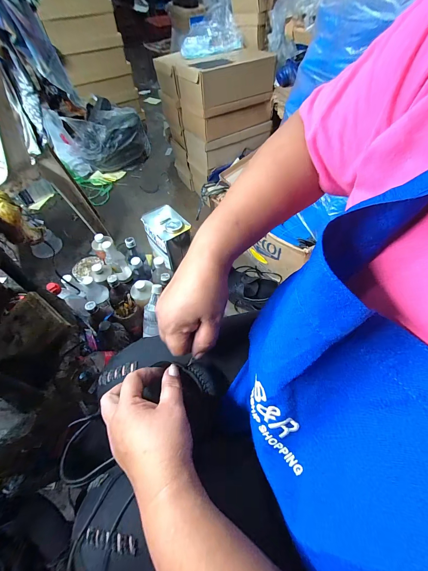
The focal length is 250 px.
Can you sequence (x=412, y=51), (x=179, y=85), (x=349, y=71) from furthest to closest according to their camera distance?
(x=179, y=85)
(x=349, y=71)
(x=412, y=51)

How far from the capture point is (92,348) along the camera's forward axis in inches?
28.74

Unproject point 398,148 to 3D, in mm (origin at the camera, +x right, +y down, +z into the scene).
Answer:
(113, -84, 152)

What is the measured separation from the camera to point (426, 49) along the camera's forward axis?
0.147 metres

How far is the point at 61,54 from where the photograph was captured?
1213mm

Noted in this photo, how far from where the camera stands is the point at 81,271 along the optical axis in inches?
34.29

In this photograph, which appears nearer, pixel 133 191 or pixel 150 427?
pixel 150 427

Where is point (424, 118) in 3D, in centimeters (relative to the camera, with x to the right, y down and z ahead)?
(11.7, -9.3, 13.8)

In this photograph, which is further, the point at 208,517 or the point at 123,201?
the point at 123,201

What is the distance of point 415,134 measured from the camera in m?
0.144

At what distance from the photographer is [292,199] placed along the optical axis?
0.892 feet

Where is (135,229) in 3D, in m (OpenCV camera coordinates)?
(-0.357, -0.254, 1.131)

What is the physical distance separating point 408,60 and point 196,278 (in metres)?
0.218

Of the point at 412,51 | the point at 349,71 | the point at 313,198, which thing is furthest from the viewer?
the point at 313,198

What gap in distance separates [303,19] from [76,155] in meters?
1.115

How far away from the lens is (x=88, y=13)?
3.685ft

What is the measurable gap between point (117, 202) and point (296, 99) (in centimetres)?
89.7

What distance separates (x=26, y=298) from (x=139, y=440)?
438 mm

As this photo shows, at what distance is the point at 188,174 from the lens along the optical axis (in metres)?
1.188

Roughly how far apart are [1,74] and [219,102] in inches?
23.61

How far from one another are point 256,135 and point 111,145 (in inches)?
30.41

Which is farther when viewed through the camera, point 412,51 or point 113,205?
point 113,205

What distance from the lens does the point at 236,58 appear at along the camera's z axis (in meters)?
0.863
